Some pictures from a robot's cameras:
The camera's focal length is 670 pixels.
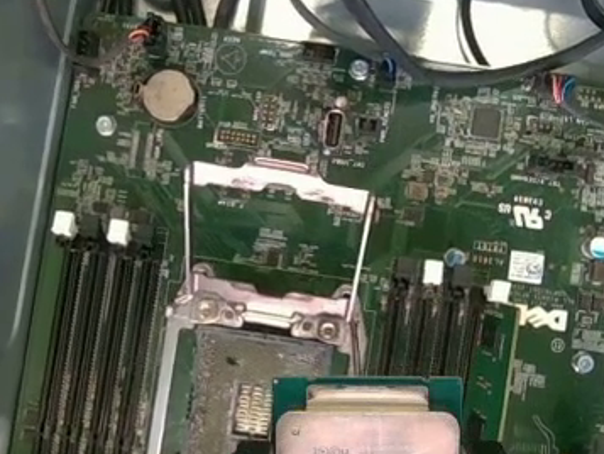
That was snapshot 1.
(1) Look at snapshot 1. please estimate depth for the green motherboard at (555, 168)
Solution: About 24.7 centimeters.
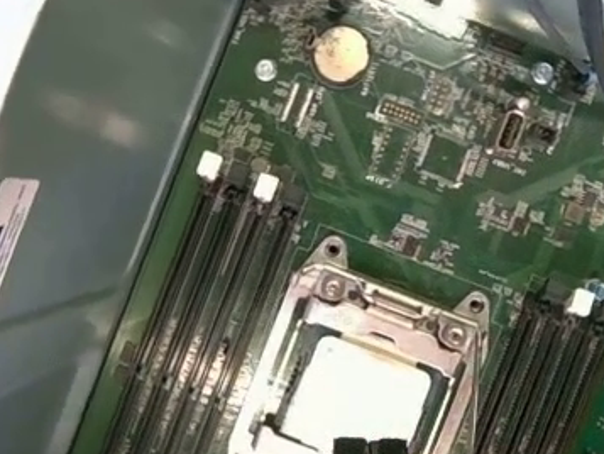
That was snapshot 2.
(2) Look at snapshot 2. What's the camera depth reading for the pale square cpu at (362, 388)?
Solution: Its depth is about 23.7 centimeters.
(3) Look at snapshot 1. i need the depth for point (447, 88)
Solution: Looks like 25.8 centimeters.
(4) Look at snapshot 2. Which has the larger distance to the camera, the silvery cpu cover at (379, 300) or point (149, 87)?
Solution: The farther one is the silvery cpu cover at (379, 300).
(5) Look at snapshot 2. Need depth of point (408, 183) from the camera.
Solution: Roughly 24.2 centimeters from the viewpoint.
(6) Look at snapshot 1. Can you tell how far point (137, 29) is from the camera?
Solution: It's roughly 24.3 centimeters from the lens.
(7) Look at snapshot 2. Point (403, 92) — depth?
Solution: Roughly 24.2 centimeters.
